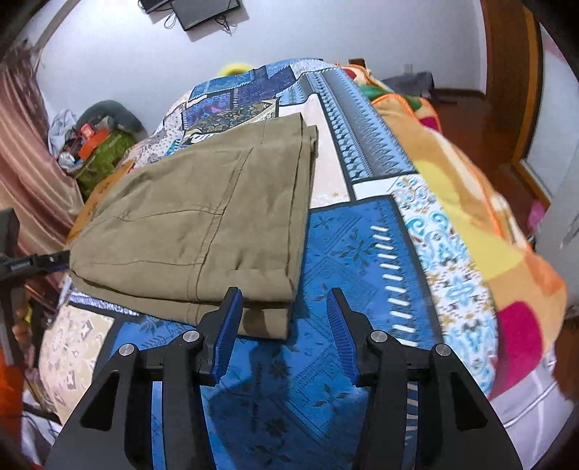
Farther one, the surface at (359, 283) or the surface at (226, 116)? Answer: surface at (226, 116)
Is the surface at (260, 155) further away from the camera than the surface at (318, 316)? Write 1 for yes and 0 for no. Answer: 1
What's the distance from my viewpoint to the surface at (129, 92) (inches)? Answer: 43.5
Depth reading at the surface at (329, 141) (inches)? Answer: 11.5
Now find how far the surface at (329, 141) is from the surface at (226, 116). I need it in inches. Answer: 9.2
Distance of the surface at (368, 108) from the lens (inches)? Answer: 11.8
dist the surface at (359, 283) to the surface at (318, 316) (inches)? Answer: 1.5
